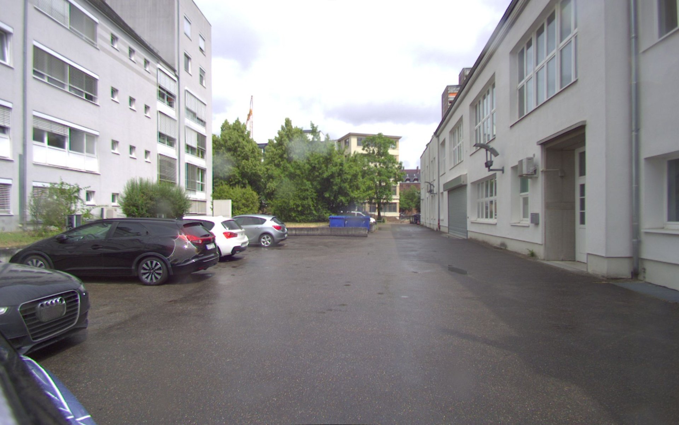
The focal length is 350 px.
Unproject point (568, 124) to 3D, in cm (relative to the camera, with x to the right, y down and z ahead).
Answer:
(611, -221, 920)

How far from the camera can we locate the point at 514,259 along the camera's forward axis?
36.8 ft

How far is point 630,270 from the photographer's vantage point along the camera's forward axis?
750 centimetres

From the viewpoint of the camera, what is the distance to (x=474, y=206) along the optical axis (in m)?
19.8

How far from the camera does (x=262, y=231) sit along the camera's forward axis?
1608 cm

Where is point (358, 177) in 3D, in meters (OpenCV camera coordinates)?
(2.17, -2.85, 31.12)

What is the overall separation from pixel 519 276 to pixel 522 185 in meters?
6.17

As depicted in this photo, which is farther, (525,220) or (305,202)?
(305,202)

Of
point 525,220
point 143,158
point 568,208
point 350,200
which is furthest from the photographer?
point 350,200

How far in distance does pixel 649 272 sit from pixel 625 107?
11.1 ft

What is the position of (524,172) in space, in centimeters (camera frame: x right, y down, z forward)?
(596, -118, 1104)

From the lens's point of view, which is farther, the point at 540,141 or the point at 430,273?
the point at 540,141

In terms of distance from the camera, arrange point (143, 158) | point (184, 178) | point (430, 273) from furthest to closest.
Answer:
point (184, 178), point (143, 158), point (430, 273)

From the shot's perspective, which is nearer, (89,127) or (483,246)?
(483,246)

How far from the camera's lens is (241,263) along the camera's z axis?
1130 centimetres

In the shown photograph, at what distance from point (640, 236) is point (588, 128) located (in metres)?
2.64

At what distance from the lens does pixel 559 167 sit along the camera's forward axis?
34.3 feet

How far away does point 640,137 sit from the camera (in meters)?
7.27

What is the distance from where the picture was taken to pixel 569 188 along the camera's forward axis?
10387mm

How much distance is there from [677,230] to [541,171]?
4.23 metres

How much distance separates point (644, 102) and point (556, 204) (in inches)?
148

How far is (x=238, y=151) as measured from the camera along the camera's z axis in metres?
44.2

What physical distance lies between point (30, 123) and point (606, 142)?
20.8m
